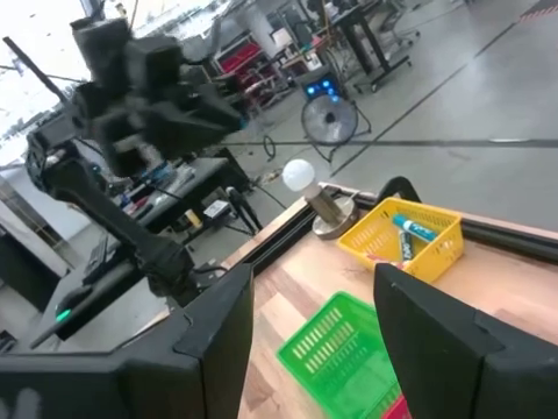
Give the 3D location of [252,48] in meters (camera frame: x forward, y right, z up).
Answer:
(4.426, -0.309, 1.895)

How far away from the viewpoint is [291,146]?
13.919 feet

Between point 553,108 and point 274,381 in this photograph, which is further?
point 553,108

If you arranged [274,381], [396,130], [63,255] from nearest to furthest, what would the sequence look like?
1. [274,381]
2. [396,130]
3. [63,255]

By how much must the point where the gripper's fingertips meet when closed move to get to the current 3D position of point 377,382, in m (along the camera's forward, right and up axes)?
(0.292, 0.095, -0.166)

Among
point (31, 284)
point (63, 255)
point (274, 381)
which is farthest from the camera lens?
point (63, 255)

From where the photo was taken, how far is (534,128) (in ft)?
7.056

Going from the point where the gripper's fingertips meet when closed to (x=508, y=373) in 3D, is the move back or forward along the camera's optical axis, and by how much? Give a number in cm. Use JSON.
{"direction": "back", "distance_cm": 5.7}

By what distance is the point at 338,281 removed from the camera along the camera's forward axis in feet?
1.936

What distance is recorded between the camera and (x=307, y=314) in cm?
56.6

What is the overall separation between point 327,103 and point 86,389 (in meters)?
3.746

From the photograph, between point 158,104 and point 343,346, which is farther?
point 343,346

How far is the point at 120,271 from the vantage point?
3.711ft

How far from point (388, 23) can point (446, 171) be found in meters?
3.149

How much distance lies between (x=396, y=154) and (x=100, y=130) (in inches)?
111.38

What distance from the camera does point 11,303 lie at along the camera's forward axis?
13.239ft

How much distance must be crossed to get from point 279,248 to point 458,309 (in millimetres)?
705

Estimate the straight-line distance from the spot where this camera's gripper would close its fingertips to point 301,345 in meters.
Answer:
0.372

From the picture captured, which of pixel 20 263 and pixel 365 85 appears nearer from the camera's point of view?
pixel 20 263

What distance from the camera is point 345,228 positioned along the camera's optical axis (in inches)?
27.29

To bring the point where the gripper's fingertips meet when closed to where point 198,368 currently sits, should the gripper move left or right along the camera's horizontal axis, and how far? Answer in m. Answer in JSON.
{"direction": "left", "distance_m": 0.023}

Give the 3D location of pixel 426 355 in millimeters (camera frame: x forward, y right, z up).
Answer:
(76, 30, -30)

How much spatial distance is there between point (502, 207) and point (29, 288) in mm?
3918

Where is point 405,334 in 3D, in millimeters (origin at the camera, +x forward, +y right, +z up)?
(85, 29, -28)

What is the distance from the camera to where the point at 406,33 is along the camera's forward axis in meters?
4.754

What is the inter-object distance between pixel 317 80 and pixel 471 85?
1.437 m

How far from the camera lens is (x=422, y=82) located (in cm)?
380.7
